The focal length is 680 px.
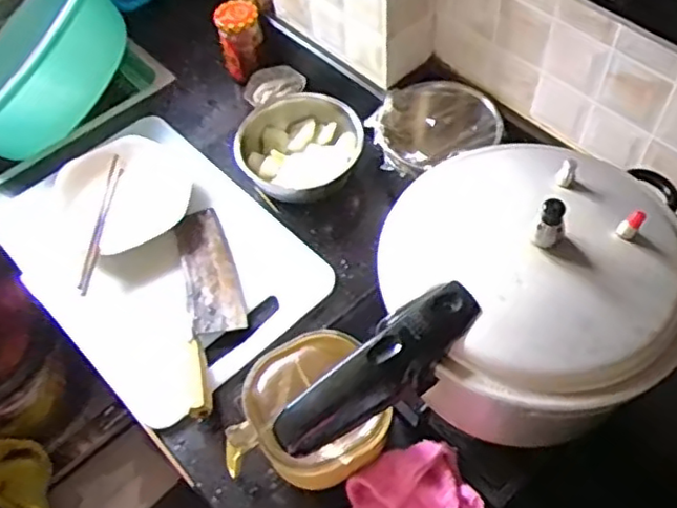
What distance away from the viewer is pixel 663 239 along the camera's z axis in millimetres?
574

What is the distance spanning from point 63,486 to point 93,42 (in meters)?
1.043

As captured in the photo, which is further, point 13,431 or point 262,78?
point 13,431

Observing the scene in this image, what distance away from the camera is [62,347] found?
1269mm

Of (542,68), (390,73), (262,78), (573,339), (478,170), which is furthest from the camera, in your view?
(262,78)

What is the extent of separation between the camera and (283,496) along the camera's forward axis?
2.428 feet

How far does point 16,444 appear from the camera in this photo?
4.233 ft

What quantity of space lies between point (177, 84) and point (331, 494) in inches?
28.49

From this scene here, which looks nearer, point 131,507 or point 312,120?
point 312,120

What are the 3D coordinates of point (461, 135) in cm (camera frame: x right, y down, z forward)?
(16.4, -15.8, 91.6)

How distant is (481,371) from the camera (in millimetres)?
544

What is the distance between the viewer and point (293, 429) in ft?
1.728

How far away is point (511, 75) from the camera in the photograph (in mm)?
865

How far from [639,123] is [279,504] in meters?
0.575

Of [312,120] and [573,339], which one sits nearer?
[573,339]

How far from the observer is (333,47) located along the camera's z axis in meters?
0.987

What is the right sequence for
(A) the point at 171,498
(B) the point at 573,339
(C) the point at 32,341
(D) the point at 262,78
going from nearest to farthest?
1. (B) the point at 573,339
2. (D) the point at 262,78
3. (C) the point at 32,341
4. (A) the point at 171,498

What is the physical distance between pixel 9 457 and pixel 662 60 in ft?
4.127

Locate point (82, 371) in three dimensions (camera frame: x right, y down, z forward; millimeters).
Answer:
(-502, 230, 1331)

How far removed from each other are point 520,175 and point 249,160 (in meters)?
0.447

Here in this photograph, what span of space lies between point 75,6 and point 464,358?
73.1 cm

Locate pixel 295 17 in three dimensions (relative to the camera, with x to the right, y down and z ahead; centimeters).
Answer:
(-6.4, -35.0, 100.9)

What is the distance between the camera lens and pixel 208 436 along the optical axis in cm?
76.8
